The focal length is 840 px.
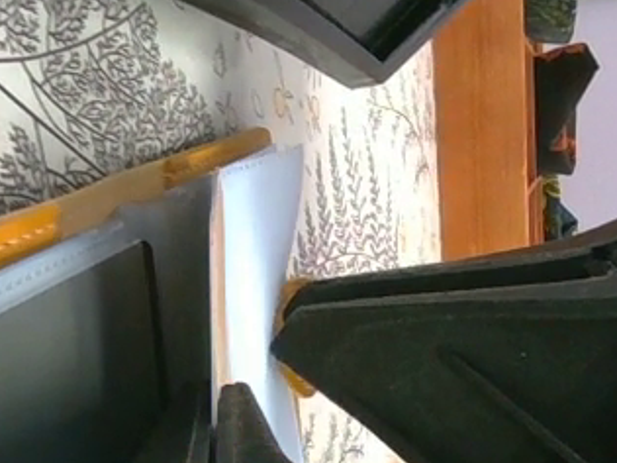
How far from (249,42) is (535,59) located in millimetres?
389

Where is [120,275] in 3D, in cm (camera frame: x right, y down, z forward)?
(-3.0, 0.7, 13.2)

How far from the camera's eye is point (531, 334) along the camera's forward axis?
0.177 metres

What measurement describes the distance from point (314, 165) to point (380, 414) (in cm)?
10.2

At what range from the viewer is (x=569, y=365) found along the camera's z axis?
0.177 m

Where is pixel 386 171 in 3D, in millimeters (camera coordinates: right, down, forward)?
(32, -25, 366)

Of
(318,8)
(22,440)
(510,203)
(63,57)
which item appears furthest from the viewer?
(510,203)

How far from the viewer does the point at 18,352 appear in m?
0.105

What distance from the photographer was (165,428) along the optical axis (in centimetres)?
11.5

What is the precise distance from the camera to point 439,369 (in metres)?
0.181

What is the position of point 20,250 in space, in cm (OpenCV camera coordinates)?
(-3.9, 0.3, 11.1)

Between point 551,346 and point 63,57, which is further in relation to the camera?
point 551,346

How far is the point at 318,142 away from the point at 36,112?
15.0 centimetres

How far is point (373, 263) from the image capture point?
13.21 inches

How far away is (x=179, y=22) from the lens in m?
0.176

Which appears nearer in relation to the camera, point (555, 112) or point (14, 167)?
point (14, 167)

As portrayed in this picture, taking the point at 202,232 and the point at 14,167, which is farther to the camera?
the point at 202,232

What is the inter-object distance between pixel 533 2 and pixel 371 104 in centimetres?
18.9

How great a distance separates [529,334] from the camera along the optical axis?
17.8cm

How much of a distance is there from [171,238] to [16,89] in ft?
0.133

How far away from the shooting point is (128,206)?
0.138m

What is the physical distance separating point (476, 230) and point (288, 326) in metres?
0.322

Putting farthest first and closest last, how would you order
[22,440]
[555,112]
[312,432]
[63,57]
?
[555,112]
[312,432]
[63,57]
[22,440]
